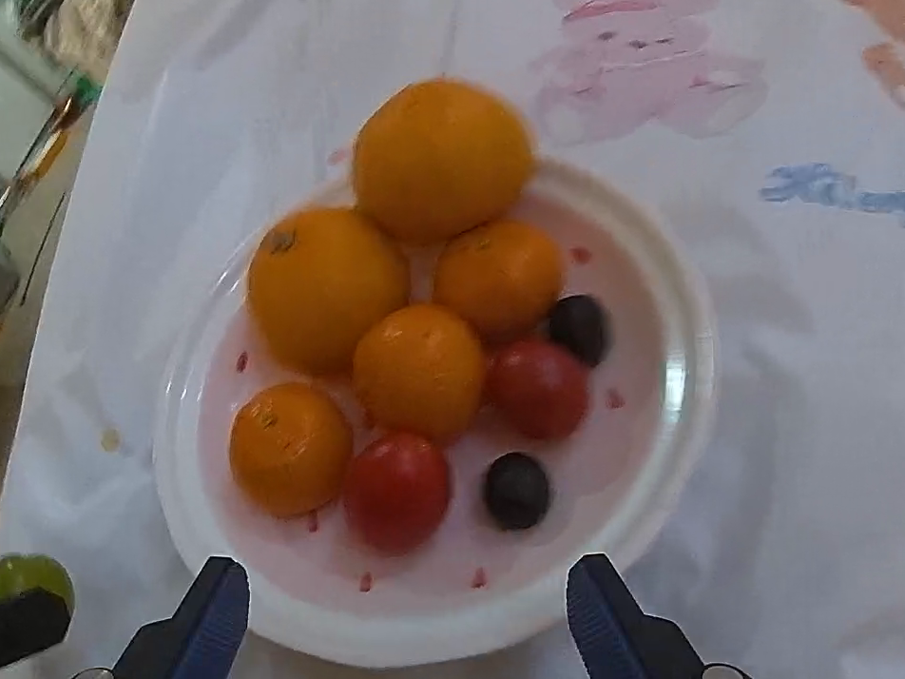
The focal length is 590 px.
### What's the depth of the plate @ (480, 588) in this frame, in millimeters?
164

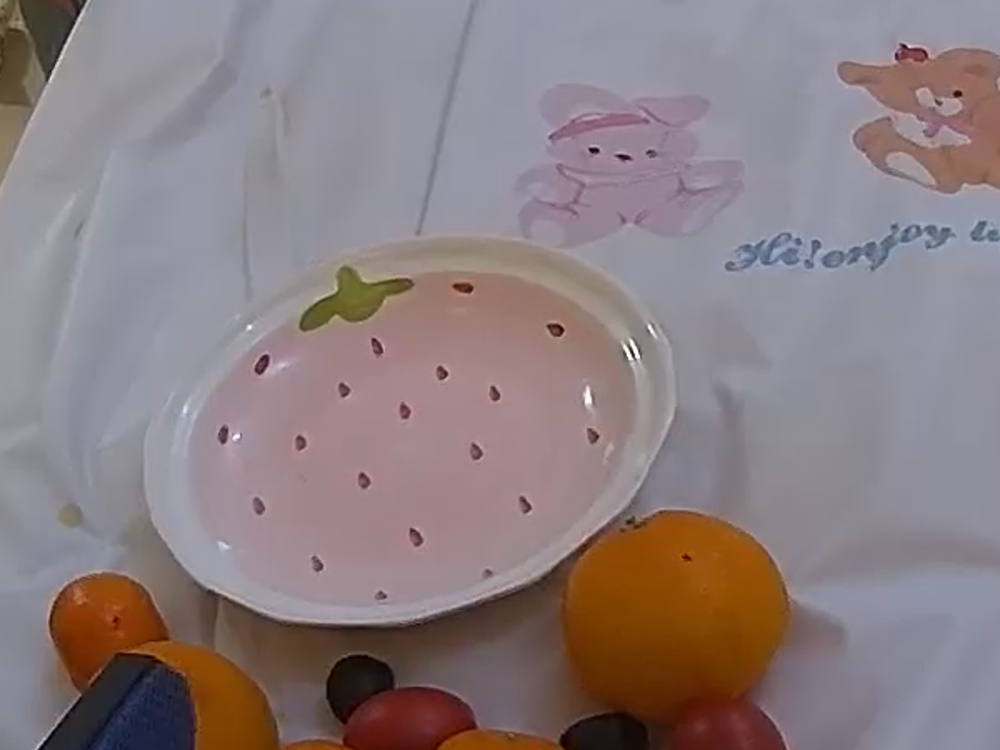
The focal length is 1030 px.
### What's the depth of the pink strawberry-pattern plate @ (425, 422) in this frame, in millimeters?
395

